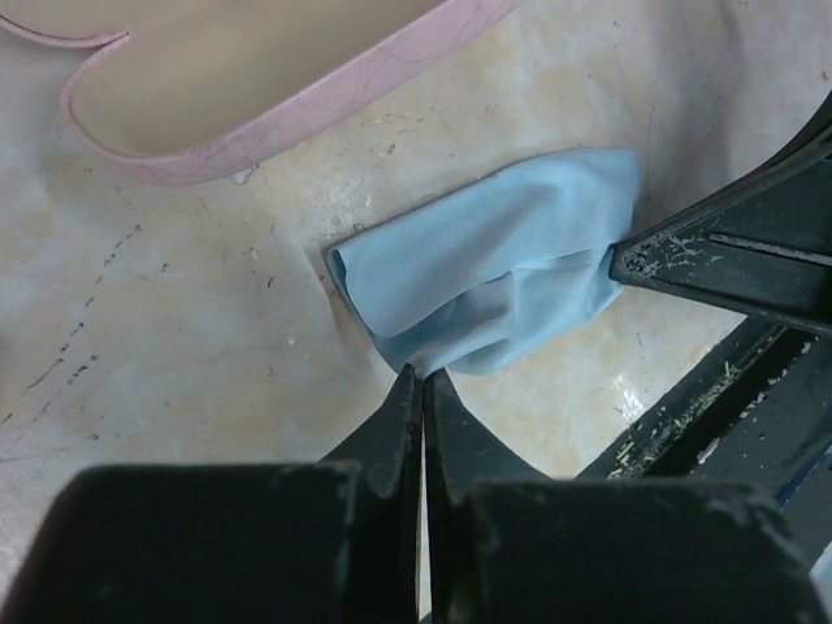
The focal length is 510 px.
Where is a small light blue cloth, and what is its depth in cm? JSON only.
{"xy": [472, 280], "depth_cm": 16.9}
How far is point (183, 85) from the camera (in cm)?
13.7
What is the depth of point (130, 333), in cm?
13.6
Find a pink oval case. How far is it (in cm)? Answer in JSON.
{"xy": [198, 90], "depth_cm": 13.9}
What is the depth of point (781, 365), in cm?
27.7
